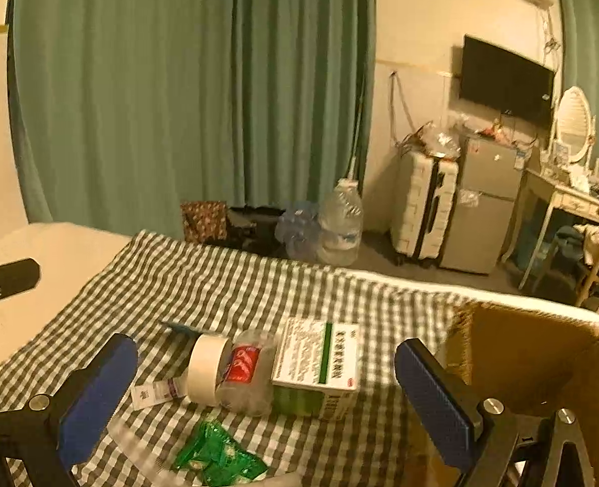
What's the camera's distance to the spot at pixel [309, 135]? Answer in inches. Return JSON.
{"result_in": 78.4}

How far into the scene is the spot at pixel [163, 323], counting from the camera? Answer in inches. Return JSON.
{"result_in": 15.6}

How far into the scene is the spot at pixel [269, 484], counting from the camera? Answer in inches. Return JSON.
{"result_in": 8.9}

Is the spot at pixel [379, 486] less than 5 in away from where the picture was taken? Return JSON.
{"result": false}

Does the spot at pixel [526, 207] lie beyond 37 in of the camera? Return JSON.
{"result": true}

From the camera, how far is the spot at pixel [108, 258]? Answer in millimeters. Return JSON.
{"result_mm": 515}

